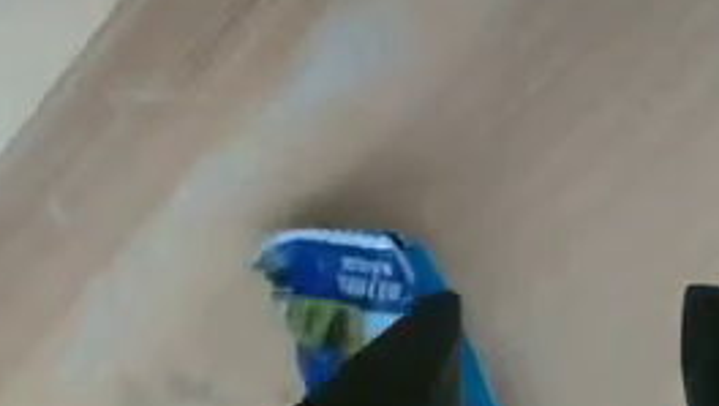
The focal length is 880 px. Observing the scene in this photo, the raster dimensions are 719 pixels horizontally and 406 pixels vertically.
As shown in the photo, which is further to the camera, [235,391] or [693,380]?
[235,391]

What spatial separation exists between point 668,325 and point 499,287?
36mm

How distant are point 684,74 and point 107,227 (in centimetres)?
10.5

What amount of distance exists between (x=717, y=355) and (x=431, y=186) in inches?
2.99

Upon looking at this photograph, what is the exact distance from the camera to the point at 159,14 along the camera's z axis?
0.472ft

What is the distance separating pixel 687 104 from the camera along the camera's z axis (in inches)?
5.85

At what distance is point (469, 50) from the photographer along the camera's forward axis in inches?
5.70

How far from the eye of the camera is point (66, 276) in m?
0.170

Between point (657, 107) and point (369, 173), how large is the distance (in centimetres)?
5.2

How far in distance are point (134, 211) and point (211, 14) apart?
0.039 m

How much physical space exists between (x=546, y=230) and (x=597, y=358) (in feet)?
0.111

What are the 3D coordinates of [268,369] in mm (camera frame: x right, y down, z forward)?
(-17, 33, 180)

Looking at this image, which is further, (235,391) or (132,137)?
(235,391)

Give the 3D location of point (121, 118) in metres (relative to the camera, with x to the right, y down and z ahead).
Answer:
(-0.039, -0.014, 0.153)

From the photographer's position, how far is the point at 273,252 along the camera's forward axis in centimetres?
16.3

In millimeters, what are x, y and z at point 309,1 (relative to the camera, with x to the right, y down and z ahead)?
(-8, -32, 142)

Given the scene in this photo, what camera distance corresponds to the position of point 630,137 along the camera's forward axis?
0.499ft

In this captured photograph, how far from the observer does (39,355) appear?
18.0 centimetres

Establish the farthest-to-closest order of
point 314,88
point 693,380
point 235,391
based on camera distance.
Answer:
point 235,391, point 314,88, point 693,380

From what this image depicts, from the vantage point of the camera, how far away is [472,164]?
15.5 centimetres

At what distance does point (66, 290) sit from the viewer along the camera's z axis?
171 mm

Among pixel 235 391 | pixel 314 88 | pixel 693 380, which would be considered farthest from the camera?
pixel 235 391
